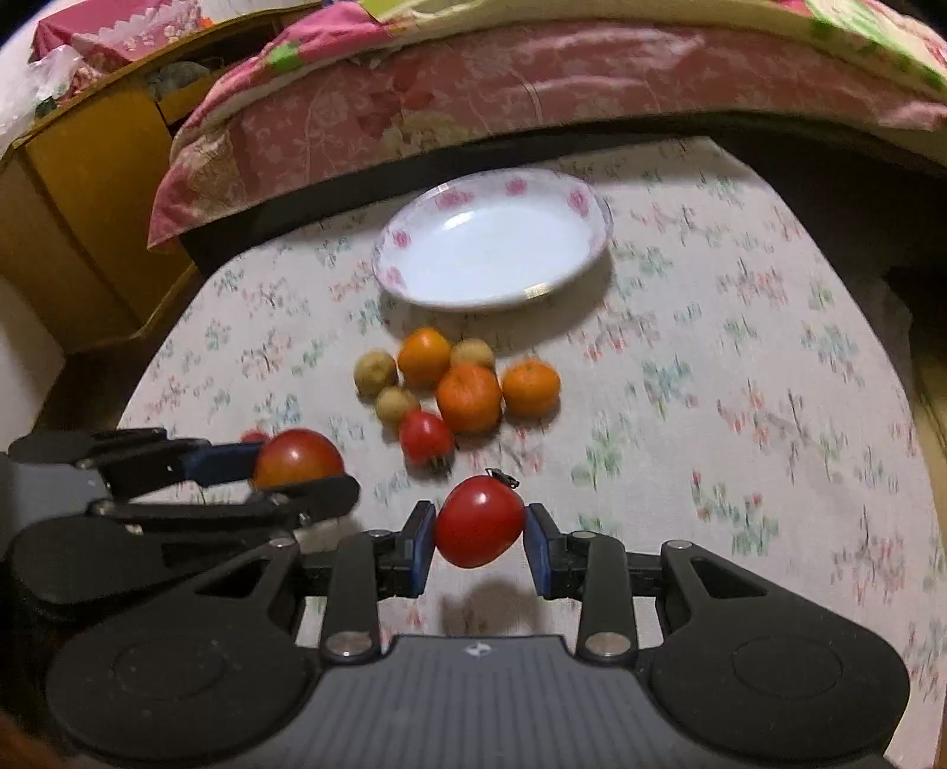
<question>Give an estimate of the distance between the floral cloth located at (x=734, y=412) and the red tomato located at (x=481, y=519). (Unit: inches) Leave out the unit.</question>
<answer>6.6</answer>
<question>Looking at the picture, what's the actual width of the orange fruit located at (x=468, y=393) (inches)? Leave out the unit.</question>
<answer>1.4</answer>
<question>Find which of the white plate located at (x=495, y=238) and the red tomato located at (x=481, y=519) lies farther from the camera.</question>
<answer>white plate</answer>
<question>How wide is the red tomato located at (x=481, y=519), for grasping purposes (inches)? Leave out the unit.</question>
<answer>1.2</answer>
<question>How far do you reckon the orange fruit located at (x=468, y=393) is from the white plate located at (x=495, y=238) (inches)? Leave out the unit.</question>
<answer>6.8</answer>
